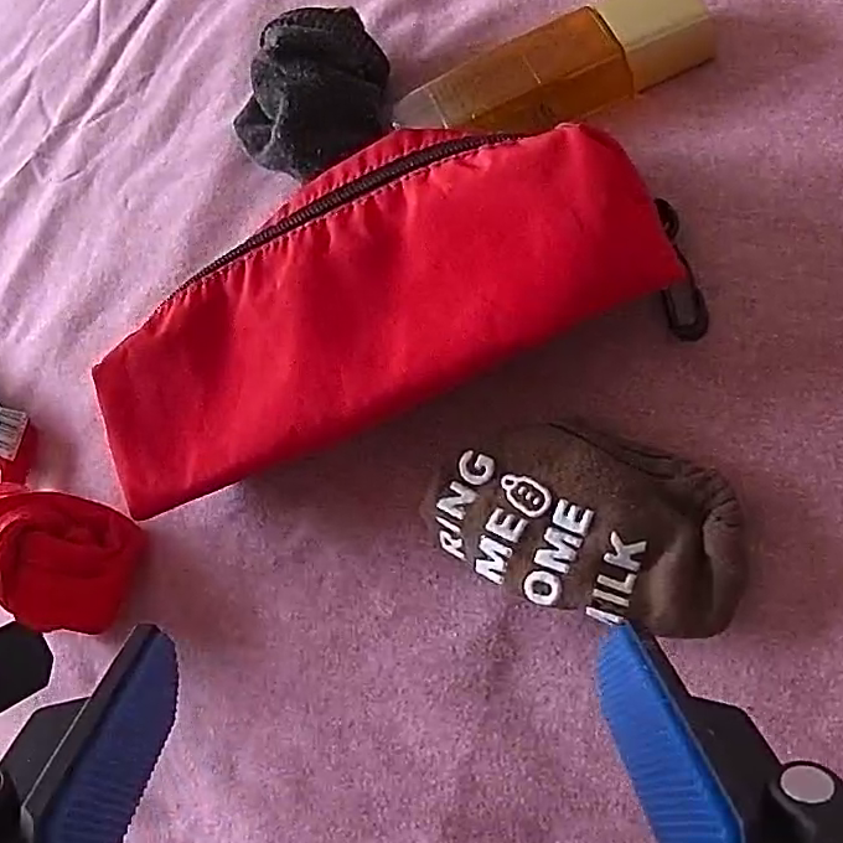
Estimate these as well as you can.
Sweeping a vertical line from the image's left edge toward its right, would it reach the red pouch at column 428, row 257 before the brown sock at column 573, row 515?
Answer:
yes
Which of the brown sock at column 573, row 515 or the red pouch sits with a smaller gap to the image's upper border?
Answer:
the red pouch
A card covers exactly one half of the image, left or right. Which half must it be if the brown sock at column 573, row 515 is hidden?
Answer:
right
After a 180-degree roll of the camera about its lens axis, is the red pouch pictured to the left or right of the orange bottle at column 621, row 45?
Answer:
right
